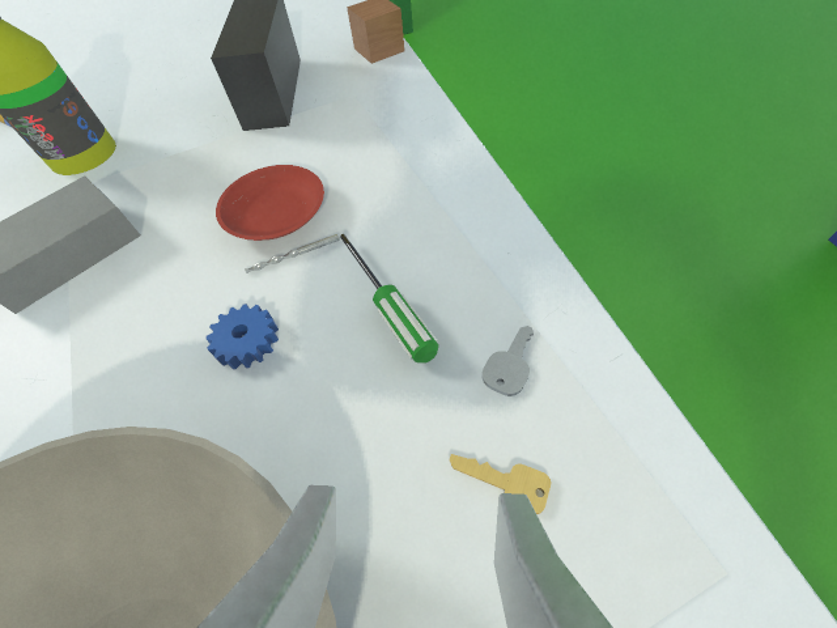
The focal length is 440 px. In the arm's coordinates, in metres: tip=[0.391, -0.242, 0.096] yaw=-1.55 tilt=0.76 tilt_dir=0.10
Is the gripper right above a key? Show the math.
Key: pixel (508, 482)
Spot straight below the gripper: (428, 552)
Error right in the picture: about 0.036 m
Error up in the picture: about 0.029 m
Picture right, in the arm's axes = (cos(yaw), sin(yaw)) = (cos(-1.55), sin(-1.55)) = (0.021, -1.000)
Picture up, in the arm's axes = (-sin(yaw), cos(yaw)) = (1.000, 0.021)
Move = error right * picture right + error up * picture up = 0.036 * (0.021, -1.000) + 0.029 * (1.000, 0.021) = (0.030, -0.035) m
New position = tip + move = (0.391, -0.242) + (0.030, -0.035) = (0.421, -0.277) m
Length of the move = sqrt(0.030^2 + (-0.035)^2) = 0.046 m
Lined up (within 0.02 m)? 0.046 >= 0.02, so no
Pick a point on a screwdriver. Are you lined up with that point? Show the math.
Screwdriver: pixel (400, 315)
Spot straight below the gripper: (428, 552)
Error right in the picture: about -0.017 m
Error up in the picture: about 0.111 m
Picture right, in the arm's axes = (cos(yaw), sin(yaw)) = (cos(-1.55), sin(-1.55)) = (0.021, -1.000)
Picture up, in the arm's axes = (-sin(yaw), cos(yaw)) = (1.000, 0.021)
Move = error right * picture right + error up * picture up = -0.017 * (0.021, -1.000) + 0.111 * (1.000, 0.021) = (0.111, 0.019) m
New position = tip + move = (0.391, -0.242) + (0.111, 0.019) = (0.502, -0.223) m
Length of the move = sqrt(0.111^2 + 0.019^2) = 0.113 m
Lined up (within 0.02 m)? 0.113 >= 0.02, so no
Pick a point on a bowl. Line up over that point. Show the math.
Bowl: pixel (270, 202)
Spot straight below the gripper: (428, 552)
Error right in the picture: about -0.118 m
Error up in the picture: about 0.219 m
Picture right, in the arm's axes = (cos(yaw), sin(yaw)) = (cos(-1.55), sin(-1.55)) = (0.021, -1.000)
Picture up, in the arm's axes = (-sin(yaw), cos(yaw)) = (1.000, 0.021)
Move = error right * picture right + error up * picture up = -0.118 * (0.021, -1.000) + 0.219 * (1.000, 0.021) = (0.217, 0.123) m
New position = tip + move = (0.391, -0.242) + (0.217, 0.123) = (0.608, -0.119) m
Length of the move = sqrt(0.217^2 + 0.123^2) = 0.249 m
Lined up to begin with (within 0.02 m)? 0.249 >= 0.02, so no
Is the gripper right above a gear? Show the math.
Gear: pixel (237, 327)
Spot straight below the gripper: (428, 552)
Error right in the picture: about -0.112 m
Error up in the picture: about 0.109 m
Picture right, in the arm's axes = (cos(yaw), sin(yaw)) = (cos(-1.55), sin(-1.55)) = (0.021, -1.000)
Picture up, in the arm's axes = (-sin(yaw), cos(yaw)) = (1.000, 0.021)
Move = error right * picture right + error up * picture up = -0.112 * (0.021, -1.000) + 0.109 * (1.000, 0.021) = (0.107, 0.114) m
New position = tip + move = (0.391, -0.242) + (0.107, 0.114) = (0.498, -0.128) m
Length of the move = sqrt(0.107^2 + 0.114^2) = 0.156 m
Lined up (within 0.02 m)? 0.156 >= 0.02, so no
